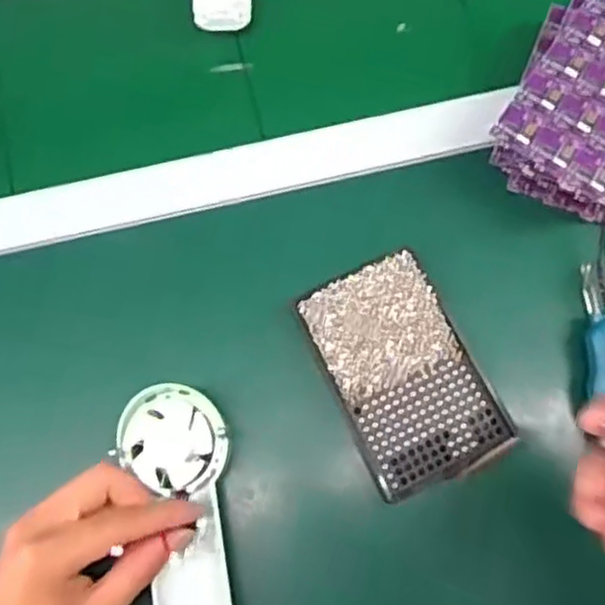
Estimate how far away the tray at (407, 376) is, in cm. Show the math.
Opposite edges: (352, 271), (456, 478)
True size ≈ 15.0 cm
Size in the image = √((456 - 352)² + (478 - 271)²) = 232 px
Focal length ≈ 710 px
Distance from the camera = focal length × true size / size in the image = 710 × 15.0 / 232 = 45.9 cm
